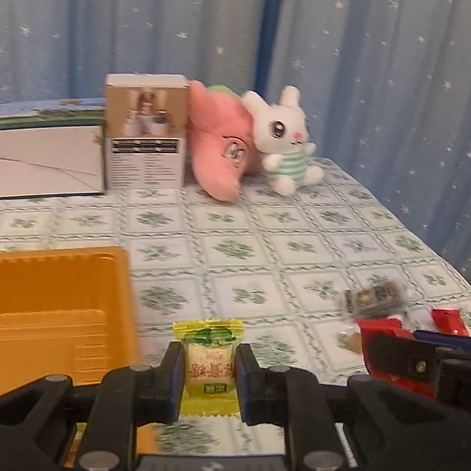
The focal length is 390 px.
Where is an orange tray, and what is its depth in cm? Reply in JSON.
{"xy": [0, 322], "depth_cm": 37.4}
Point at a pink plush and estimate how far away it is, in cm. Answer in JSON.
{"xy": [220, 127], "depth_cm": 63.7}
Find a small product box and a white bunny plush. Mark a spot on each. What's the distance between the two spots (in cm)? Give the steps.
Small product box: at (146, 108), depth ≈ 57.3 cm
White bunny plush: at (280, 127), depth ≈ 61.8 cm
Offset across the image ≈ 22.0 cm
Depth offset = 61.8 - 57.3 = 4.5 cm
Total distance = √(offset across the image² + depth offset²) = √(22.0² + 4.5²) = 22.5 cm
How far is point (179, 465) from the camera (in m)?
0.060
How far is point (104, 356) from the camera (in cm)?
36.0
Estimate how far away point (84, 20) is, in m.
0.772
